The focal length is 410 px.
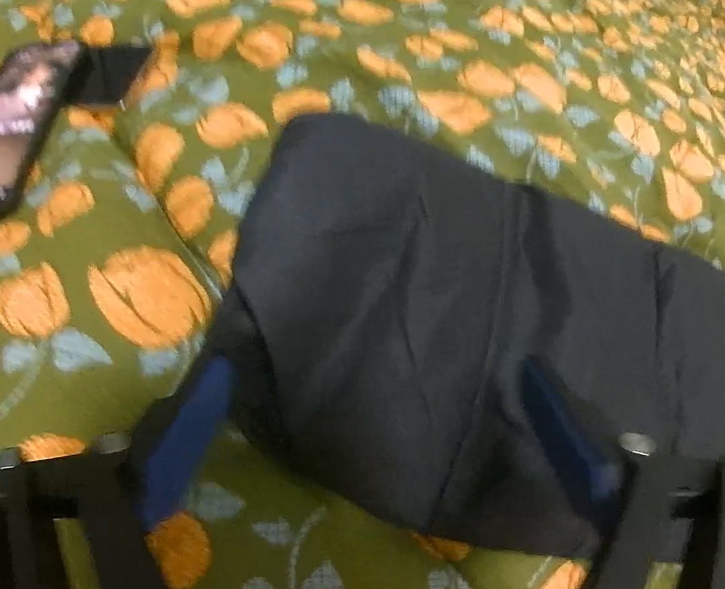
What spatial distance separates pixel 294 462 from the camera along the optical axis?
0.125 meters

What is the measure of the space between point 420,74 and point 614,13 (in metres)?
0.407

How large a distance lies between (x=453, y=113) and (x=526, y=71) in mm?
103

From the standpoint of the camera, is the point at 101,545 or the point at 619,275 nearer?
the point at 101,545

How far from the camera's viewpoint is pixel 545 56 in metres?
0.273

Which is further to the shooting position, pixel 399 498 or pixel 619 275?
pixel 619 275

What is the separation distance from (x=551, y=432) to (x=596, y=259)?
0.105 meters

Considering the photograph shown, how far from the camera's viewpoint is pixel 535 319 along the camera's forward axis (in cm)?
14.1

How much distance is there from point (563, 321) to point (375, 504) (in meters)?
0.094

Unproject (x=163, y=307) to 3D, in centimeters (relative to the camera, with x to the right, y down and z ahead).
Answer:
(-7.6, 0.6, 14.5)

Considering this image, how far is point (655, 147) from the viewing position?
9.97 inches

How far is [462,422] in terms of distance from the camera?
125 mm

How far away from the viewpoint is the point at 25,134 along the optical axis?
0.578 feet

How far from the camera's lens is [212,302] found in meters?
0.157

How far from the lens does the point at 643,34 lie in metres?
0.373

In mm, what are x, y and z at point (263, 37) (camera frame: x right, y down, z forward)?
(-66, -164, 223)

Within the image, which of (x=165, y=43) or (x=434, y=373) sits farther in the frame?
(x=165, y=43)

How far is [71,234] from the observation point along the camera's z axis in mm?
148

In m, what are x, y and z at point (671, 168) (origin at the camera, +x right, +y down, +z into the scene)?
(0.244, -0.092, 0.247)

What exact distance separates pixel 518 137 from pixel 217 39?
20.5 centimetres

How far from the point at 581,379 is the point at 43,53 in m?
0.398

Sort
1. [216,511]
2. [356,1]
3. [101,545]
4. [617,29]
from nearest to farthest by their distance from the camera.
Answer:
[101,545] → [216,511] → [356,1] → [617,29]

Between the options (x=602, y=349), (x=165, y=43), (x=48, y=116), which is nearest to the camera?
(x=602, y=349)
